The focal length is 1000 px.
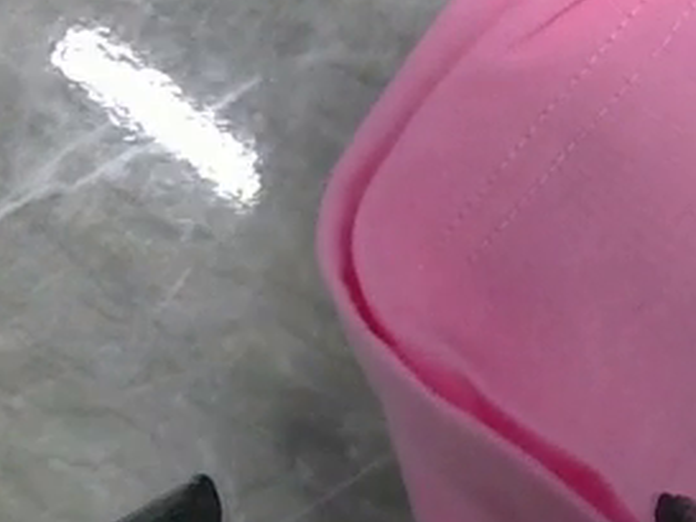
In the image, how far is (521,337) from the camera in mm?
159

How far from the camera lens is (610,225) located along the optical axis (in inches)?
6.08

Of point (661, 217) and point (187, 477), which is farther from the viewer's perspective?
point (187, 477)

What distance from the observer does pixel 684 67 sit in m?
0.15

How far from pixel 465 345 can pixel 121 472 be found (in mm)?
66

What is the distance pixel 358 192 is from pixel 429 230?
13 mm

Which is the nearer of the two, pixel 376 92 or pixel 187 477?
pixel 376 92

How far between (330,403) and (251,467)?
1.9cm

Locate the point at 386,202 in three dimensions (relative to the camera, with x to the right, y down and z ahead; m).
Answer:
(0.006, -0.009, 0.157)

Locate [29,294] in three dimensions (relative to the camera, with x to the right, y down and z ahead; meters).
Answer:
(-0.052, 0.006, 0.172)

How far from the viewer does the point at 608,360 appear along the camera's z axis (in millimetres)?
159

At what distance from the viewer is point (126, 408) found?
0.18m

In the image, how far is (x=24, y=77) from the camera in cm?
16.4

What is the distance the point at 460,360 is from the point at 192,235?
0.05m

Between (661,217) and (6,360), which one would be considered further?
(6,360)

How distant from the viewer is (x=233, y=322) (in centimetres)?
16.9

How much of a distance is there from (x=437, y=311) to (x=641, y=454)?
0.141 ft

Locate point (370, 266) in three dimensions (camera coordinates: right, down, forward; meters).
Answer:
(0.004, 0.001, 0.159)

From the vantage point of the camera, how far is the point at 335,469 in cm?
17.3

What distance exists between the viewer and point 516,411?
0.16 meters

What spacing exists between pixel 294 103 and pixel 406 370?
0.148 ft
